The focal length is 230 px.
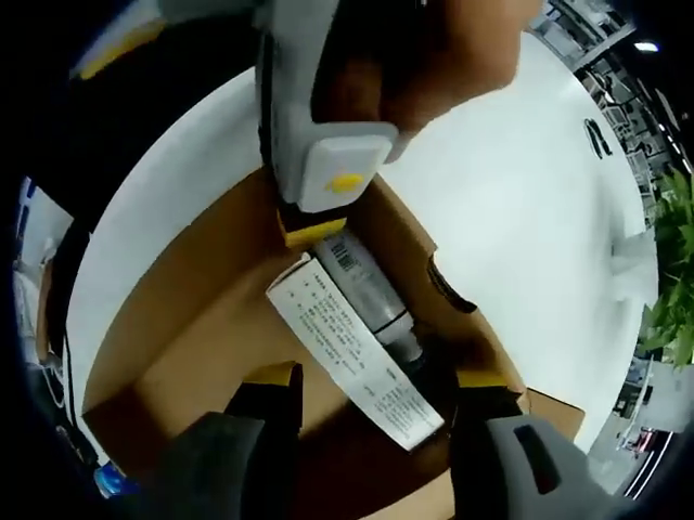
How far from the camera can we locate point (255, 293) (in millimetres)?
151

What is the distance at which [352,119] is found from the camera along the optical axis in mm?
41

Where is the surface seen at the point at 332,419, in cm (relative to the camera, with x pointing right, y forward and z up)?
(-2.5, 15.1, -12.5)

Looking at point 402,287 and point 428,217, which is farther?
point 428,217

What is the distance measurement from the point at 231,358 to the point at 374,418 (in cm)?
11.7

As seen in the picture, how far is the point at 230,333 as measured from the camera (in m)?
0.145

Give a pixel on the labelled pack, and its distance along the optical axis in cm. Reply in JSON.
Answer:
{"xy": [347, 347], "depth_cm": 9.8}

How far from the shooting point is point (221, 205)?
2.89 inches

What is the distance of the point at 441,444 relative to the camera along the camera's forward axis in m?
0.090

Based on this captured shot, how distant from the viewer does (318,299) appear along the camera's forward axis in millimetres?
99

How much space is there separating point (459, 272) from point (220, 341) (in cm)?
20.3

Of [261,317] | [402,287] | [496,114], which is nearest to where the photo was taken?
[402,287]

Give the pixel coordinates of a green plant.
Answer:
[672, 271]

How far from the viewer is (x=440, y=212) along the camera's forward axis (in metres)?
0.185

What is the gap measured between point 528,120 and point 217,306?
0.462 meters

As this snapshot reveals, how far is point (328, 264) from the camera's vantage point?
0.134m

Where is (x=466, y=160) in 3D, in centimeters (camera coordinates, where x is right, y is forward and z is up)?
(10.5, 19.7, 10.5)

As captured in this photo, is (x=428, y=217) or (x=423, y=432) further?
(x=428, y=217)
